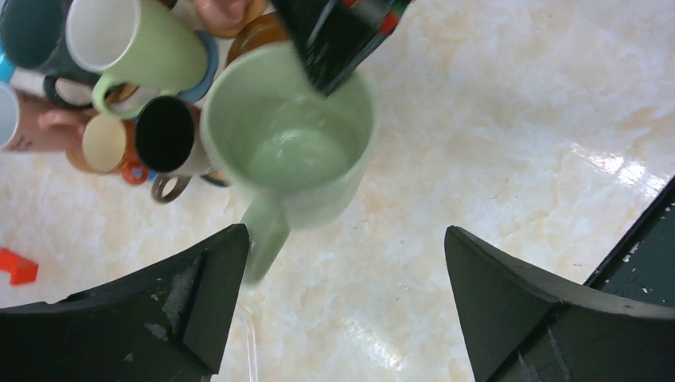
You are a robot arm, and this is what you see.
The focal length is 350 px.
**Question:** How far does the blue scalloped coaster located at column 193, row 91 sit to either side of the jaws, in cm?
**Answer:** 16.8 centimetres to the left, approximately.

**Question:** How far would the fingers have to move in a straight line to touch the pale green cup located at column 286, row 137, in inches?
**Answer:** The gap is 4.1 inches.

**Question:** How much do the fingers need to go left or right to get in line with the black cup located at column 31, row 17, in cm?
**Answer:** Roughly 31.5 centimetres to the left.

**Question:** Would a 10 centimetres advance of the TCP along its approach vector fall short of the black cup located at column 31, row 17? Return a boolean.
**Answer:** true

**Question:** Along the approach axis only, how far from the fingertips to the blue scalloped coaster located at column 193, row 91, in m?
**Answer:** It's 0.249 metres.

